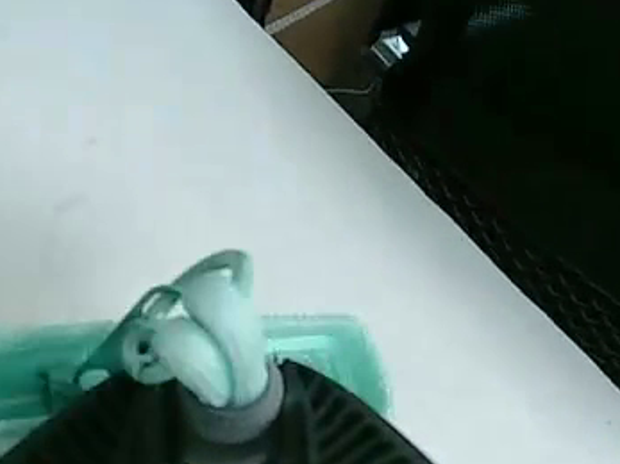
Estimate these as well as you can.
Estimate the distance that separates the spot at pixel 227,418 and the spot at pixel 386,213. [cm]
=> 37.0cm
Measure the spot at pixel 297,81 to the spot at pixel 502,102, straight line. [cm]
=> 16.6cm
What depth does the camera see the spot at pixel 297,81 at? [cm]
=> 51.5cm
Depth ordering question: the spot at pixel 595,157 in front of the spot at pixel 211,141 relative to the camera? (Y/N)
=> N
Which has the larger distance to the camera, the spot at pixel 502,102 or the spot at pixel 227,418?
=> the spot at pixel 502,102
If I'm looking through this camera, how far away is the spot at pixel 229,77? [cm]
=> 49.2cm
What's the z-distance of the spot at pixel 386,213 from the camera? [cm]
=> 48.4cm
